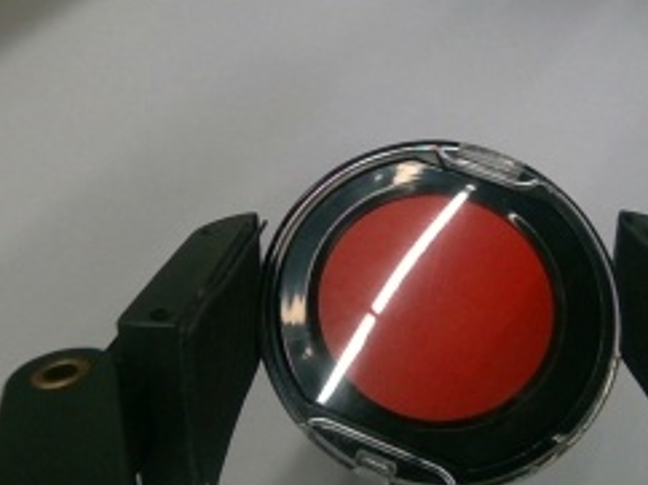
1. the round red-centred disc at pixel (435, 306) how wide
3.3 cm
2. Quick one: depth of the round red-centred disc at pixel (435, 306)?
8.2 cm
